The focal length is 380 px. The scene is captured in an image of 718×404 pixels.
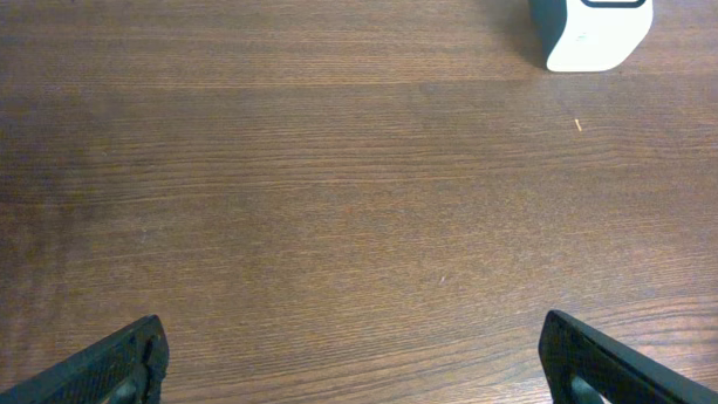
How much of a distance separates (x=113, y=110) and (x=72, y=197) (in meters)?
0.085

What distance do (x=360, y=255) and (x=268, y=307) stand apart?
8.2 centimetres

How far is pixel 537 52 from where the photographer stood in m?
0.412

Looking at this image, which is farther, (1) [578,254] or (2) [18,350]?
(1) [578,254]

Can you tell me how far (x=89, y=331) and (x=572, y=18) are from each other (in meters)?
0.482

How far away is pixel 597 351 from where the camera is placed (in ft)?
0.245

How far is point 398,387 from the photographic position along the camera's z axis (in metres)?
0.281

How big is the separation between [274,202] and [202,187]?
0.062 m

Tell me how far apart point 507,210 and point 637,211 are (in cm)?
12.9

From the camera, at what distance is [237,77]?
1.188 feet

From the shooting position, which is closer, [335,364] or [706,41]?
[335,364]

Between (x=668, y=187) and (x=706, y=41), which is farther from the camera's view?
(x=706, y=41)

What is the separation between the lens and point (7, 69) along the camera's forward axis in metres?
0.341

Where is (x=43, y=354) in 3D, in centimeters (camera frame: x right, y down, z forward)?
(-22.2, 10.8, 26.5)

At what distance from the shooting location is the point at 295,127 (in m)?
0.349

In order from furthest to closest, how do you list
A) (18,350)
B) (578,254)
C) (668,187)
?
1. (668,187)
2. (578,254)
3. (18,350)

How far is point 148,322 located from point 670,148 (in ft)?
1.570

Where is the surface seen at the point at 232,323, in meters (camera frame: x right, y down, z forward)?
(-0.095, 0.091, 0.285)

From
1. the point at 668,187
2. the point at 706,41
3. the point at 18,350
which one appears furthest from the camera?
the point at 706,41

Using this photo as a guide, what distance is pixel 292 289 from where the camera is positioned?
0.298 metres

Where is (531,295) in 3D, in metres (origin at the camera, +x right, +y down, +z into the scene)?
(0.143, 0.078, 0.316)

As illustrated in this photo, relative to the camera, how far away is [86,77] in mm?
346

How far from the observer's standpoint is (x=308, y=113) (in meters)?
0.356
